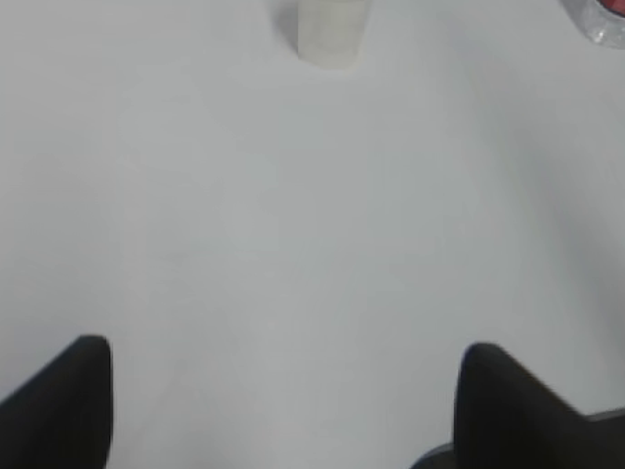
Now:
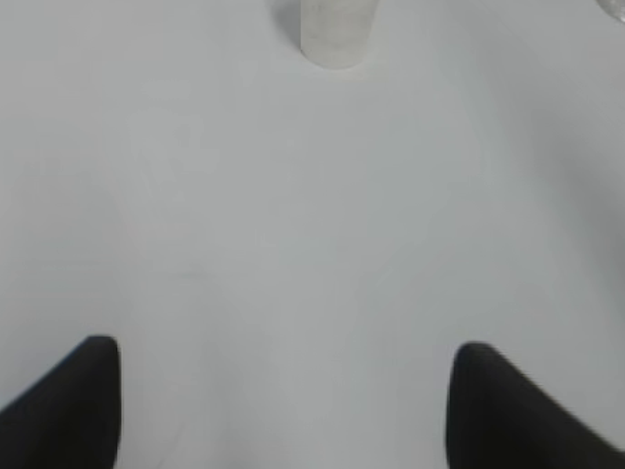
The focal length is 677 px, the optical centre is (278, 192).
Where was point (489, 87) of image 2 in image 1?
[468, 95]
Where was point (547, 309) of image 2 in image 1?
[507, 297]
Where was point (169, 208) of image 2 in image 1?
[170, 191]
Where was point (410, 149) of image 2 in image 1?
[393, 148]
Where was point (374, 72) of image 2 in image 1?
[364, 76]
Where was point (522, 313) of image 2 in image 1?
[484, 299]
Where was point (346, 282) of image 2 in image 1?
[329, 264]
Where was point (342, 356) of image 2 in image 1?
[322, 329]
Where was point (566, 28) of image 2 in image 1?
[542, 44]
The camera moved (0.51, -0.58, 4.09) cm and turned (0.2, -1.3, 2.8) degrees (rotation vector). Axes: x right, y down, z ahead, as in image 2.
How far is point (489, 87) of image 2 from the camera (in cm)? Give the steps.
Match in image 1: (468, 95)
Lens distortion: small
Corrected for the turn = (468, 95) rotated by (-0.2, 1.3, -2.8) degrees = (480, 87)
Parallax in x = 480 − 489 = -9 px, too small to triangulate
Estimated depth ≈ 51.0 cm
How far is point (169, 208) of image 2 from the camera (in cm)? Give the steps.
Match in image 1: (170, 191)
Lens distortion: small
Corrected for the turn = (170, 191) rotated by (-0.2, 1.3, -2.8) degrees = (186, 198)
Parallax in x = 186 − 169 = 17 px
Pixels from centre = 186 − 278 = -92 px
Depth = (focal length × move right − pixels from centre × move ahead) / parallax = (677 × 0.51 − (-92) × 4.09) / 17 = (345.27 − (-376.28)) / 17 = 721.55 / 17 = 42.4 cm
